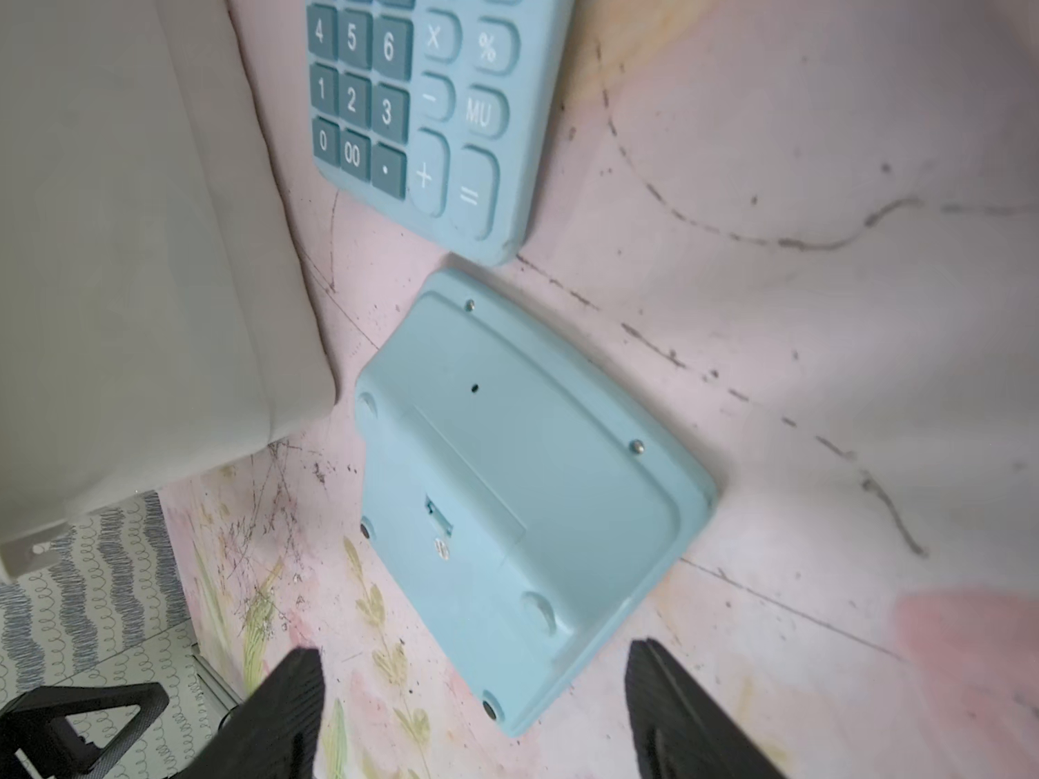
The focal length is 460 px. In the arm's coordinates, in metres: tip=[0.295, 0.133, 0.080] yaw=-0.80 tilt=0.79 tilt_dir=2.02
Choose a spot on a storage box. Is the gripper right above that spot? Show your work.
Storage box: pixel (87, 250)
Where the gripper would land: (584, 576)
Error right in the image ≈ -0.165 m
Error up in the image ≈ 0.082 m
Image right, in the arm's axes = (cos(yaw), sin(yaw)) = (cos(-0.80), sin(-0.80)) = (0.697, -0.717)
Image up, in the arm's axes = (-sin(yaw), cos(yaw)) = (0.717, 0.697)
Move = error right × image right + error up × image up = -0.165 × (0.697, -0.717) + 0.082 × (0.717, 0.697) = (-0.056, 0.175) m
Target = tip + move = (0.295, 0.133) + (-0.056, 0.175) = (0.239, 0.308) m
Distance to move = √((-0.056)² + 0.175²) = 0.184 m
Lined up (within 0.02 m)? 0.184 ≥ 0.02, so no
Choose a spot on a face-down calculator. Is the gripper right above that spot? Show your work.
Face-down calculator: pixel (523, 494)
Where the gripper would land: (584, 576)
Error right in the image ≈ -0.024 m
Error up in the image ≈ 0.015 m
Image right, in the arm's axes = (cos(yaw), sin(yaw)) = (cos(-0.80), sin(-0.80)) = (0.697, -0.717)
Image up, in the arm's axes = (-sin(yaw), cos(yaw)) = (0.717, 0.697)
Move = error right × image right + error up × image up = -0.024 × (0.697, -0.717) + 0.015 × (0.717, 0.697) = (-0.006, 0.028) m
Target = tip + move = (0.295, 0.133) + (-0.006, 0.028) = (0.289, 0.161) m
Distance to move = √((-0.006)² + 0.028²) = 0.029 m
Lined up (within 0.02 m)? 0.029 ≥ 0.02, so no
